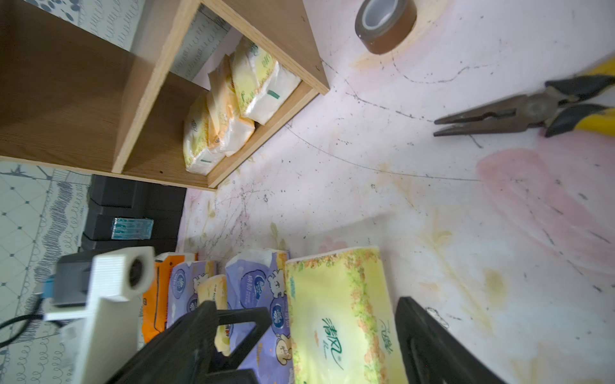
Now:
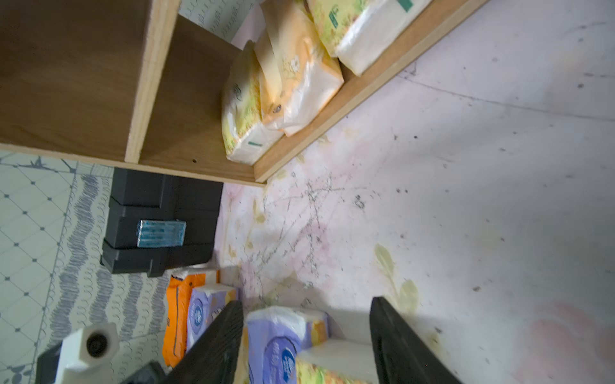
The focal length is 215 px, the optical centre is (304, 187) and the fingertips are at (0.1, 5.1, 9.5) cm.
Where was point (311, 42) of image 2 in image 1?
[232, 107]
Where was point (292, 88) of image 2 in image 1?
[224, 130]
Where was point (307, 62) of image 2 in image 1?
[230, 118]
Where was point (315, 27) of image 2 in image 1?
[236, 97]
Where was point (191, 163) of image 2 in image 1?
[158, 173]
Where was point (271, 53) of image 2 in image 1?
[214, 106]
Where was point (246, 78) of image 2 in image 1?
[200, 117]
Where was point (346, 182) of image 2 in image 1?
[260, 187]
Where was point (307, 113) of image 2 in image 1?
[236, 144]
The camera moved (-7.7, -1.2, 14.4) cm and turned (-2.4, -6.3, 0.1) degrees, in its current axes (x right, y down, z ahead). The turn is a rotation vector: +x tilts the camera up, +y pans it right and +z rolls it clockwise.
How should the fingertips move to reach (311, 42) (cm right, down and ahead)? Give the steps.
In image 1: (232, 107)
Lens distortion: small
Corrected for the turn = (232, 107) rotated by (2.4, 6.3, -0.1) degrees = (256, 99)
Shift in y = 99 - 42 = 57 px
Pixels from centre = 99 - 187 = -88 px
Depth = (focal length * move down - pixels from centre * move ahead) / shift = (215 * (-1.2) - (-88) * 14.4) / 57 = (-258 - (-1267.2)) / 57 = 1009.2 / 57 = 17.7 cm
Right of the camera ≈ 0.6 cm
Down from the camera ≈ -11.1 cm
Offset = (right, down, depth) - fingertips = (0.6, -11.1, 17.7) - (0.1, 5.1, 9.5) = (0.5, -16.2, 8.2) cm
Would the fingertips close on that exact spot? no
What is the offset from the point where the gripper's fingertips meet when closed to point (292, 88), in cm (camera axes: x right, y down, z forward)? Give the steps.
In image 1: (224, 130)
Lens distortion: small
Corrected for the turn = (224, 130) rotated by (2.4, 6.3, -0.1) degrees = (249, 122)
Shift in x = 249 - 292 = -43 px
Pixels from centre = 249 - 304 = -55 px
Depth = (focal length * move right - pixels from centre * move ahead) / shift = (215 * (-7.7) - (-55) * 14.4) / (-43) = (-1655.5 - (-792)) / (-43) = -863.5 / (-43) = 20.1 cm
Right of the camera ≈ -1.1 cm
Down from the camera ≈ -8.7 cm
Offset = (right, down, depth) - fingertips = (-1.1, -8.7, 20.1) - (0.1, 5.1, 9.5) = (-1.2, -13.8, 10.6) cm
Would the fingertips close on that exact spot? no
